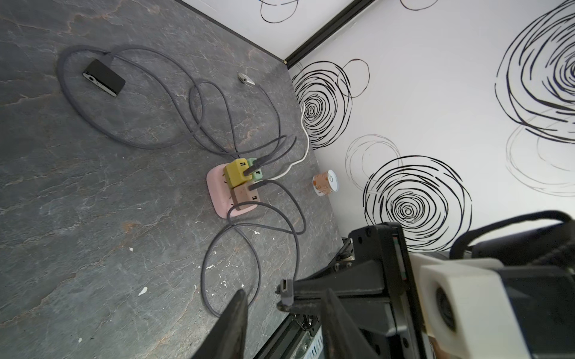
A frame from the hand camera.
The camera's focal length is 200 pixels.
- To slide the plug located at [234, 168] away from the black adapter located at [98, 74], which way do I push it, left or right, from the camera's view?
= right
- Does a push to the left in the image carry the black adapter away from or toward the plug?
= away from
